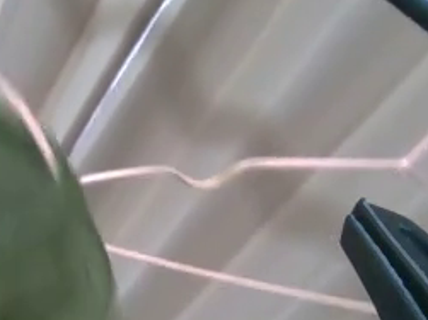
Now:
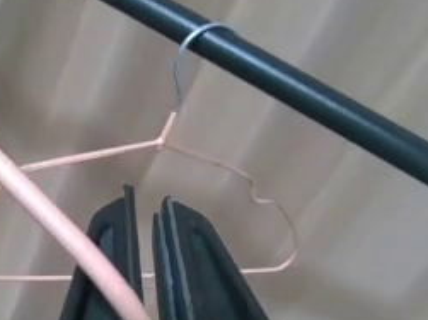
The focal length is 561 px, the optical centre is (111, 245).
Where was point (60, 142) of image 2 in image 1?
[222, 133]
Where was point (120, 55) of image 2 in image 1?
[317, 57]
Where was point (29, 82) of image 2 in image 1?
[208, 65]
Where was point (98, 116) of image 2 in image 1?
[271, 115]
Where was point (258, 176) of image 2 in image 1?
out of view
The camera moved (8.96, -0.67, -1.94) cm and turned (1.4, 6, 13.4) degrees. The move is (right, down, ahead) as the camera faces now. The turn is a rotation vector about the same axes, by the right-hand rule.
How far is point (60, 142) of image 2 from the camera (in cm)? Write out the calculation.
In image 1: (222, 133)
Lens distortion: small
Without the rotation = (222, 133) rotated by (-1.4, -6, -13.4) degrees = (135, 133)
Shift in x = 135 - 60 = 75 px
Pixels from centre = 135 - 111 = 24 px
Depth = (focal length * move right - pixels from centre * move ahead) / shift = (561 * 8.96 - 24 * (-1.94)) / 75 = (5026.56 - (-46.56)) / 75 = 5073.12 / 75 = 67.6 cm
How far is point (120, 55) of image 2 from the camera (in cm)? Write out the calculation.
In image 1: (317, 57)
Lens distortion: small
Without the rotation = (317, 57) rotated by (-1.4, -6, -13.4) degrees = (206, 43)
Shift in x = 206 - 120 = 86 px
Pixels from centre = 206 - 111 = 95 px
Depth = (focal length * move right - pixels from centre * move ahead) / shift = (561 * 8.96 - 95 * (-1.94)) / 86 = (5026.56 - (-184.3)) / 86 = 5210.86 / 86 = 60.6 cm
